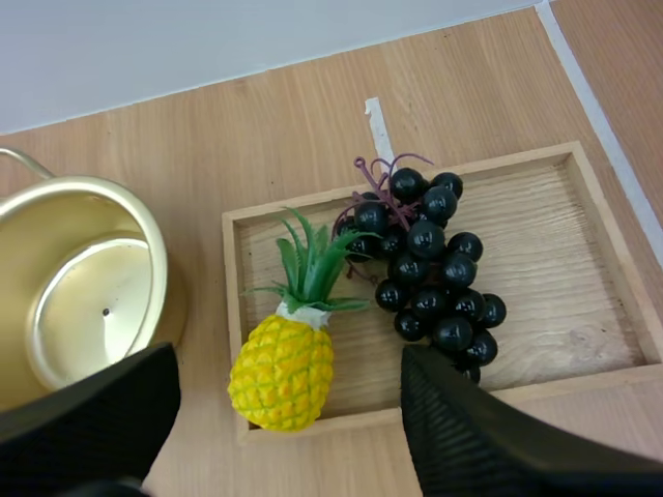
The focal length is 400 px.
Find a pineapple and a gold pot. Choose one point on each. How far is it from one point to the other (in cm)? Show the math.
Pineapple: at (282, 373), depth ≈ 21.2 cm
Gold pot: at (93, 292), depth ≈ 31.4 cm
Offset across the image ≈ 16.5 cm
Depth offset = 31.4 − 21.2 = 10.2 cm
Distance = √(offset across the image² + depth offset²) = √(16.5² + 10.2²) = 19.4 cm
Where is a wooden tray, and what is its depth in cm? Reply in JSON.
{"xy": [583, 318], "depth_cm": 25.5}
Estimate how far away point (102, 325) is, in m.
0.30
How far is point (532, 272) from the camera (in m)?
0.27
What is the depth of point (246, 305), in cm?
28.6
